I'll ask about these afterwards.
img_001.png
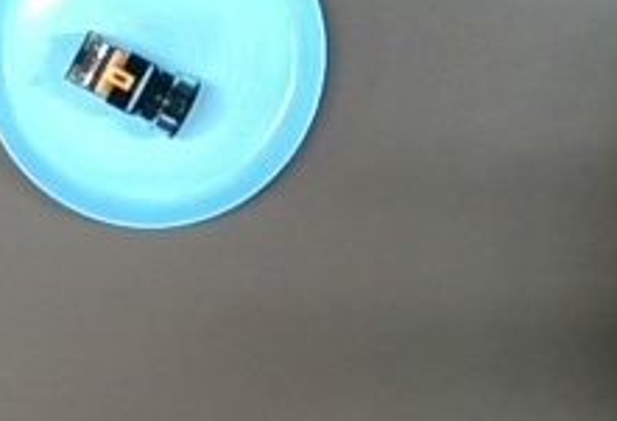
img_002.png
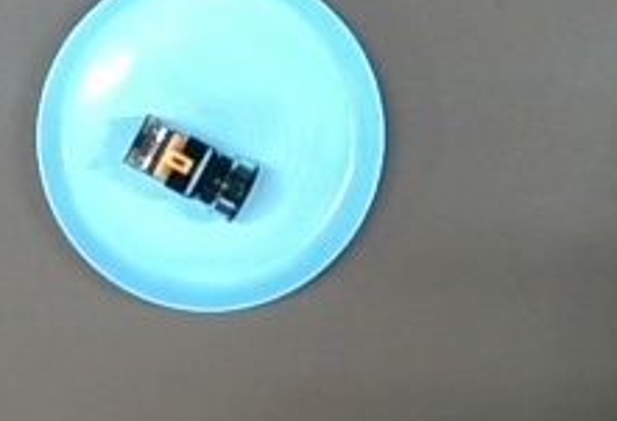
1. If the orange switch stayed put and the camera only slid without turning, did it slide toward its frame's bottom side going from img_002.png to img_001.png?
yes
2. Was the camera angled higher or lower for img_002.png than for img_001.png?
higher
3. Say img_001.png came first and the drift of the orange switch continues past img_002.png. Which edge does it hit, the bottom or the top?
the bottom
